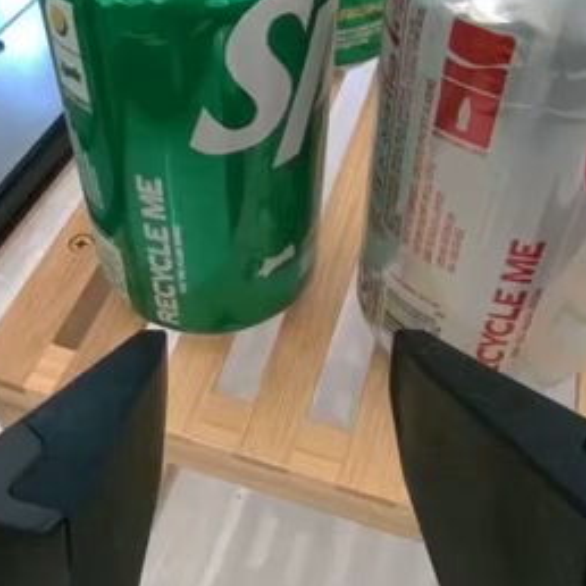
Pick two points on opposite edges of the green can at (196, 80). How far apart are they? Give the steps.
Physical size ≈ 5.8 cm
Edge pixels: (60, 80), (330, 80)
Size in the image = 330 - 60 = 270 px
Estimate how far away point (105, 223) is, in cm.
18.9
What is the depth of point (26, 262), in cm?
47.3
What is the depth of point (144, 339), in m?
0.10
